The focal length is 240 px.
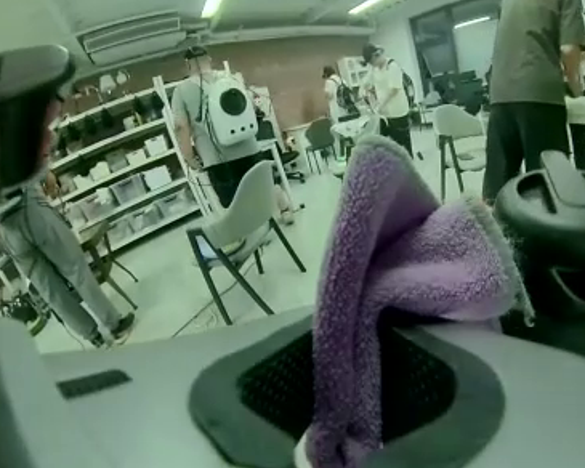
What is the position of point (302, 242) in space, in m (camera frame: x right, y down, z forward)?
(0.075, 0.073, 1.996)

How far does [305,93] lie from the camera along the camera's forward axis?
166.09 inches

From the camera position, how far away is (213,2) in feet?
6.654

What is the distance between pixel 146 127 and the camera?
2.960m

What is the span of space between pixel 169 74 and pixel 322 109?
287.9 centimetres

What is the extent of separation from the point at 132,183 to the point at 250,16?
3257 millimetres

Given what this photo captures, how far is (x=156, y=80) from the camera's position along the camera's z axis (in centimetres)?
275.8

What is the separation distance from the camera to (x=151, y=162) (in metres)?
3.300

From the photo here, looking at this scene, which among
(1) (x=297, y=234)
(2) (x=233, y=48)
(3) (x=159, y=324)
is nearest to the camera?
(3) (x=159, y=324)

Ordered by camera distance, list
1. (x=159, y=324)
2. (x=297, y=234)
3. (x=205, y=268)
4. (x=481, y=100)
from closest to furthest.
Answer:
(x=205, y=268)
(x=159, y=324)
(x=297, y=234)
(x=481, y=100)

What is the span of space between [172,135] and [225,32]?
187.7 centimetres

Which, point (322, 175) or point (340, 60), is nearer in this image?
point (322, 175)

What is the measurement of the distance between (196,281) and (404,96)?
276.6cm

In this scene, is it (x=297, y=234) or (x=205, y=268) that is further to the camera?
(x=297, y=234)

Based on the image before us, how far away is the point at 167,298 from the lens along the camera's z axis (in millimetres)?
1929

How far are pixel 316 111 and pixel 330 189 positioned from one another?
2.475 m

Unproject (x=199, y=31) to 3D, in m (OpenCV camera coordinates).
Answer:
(-1.613, -2.947, 2.941)

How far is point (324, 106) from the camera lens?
445.3 centimetres

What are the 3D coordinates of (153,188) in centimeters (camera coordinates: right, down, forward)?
(-191.2, -55.3, 319.3)

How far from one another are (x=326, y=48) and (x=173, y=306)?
5.072m

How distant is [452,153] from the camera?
1170mm

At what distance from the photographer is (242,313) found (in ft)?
5.013

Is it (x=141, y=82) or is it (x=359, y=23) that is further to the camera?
(x=359, y=23)
